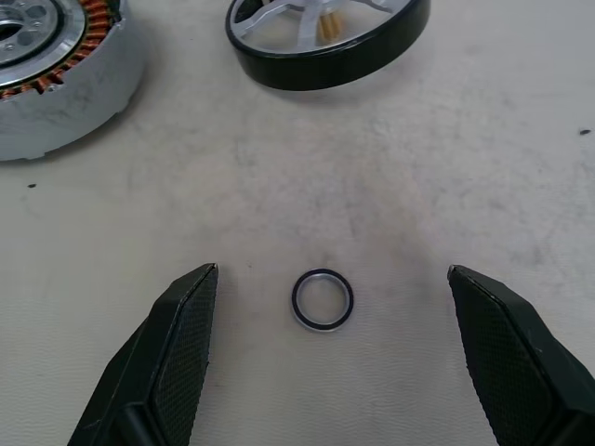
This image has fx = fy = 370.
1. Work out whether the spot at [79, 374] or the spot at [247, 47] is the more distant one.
The spot at [247, 47] is the farther one.
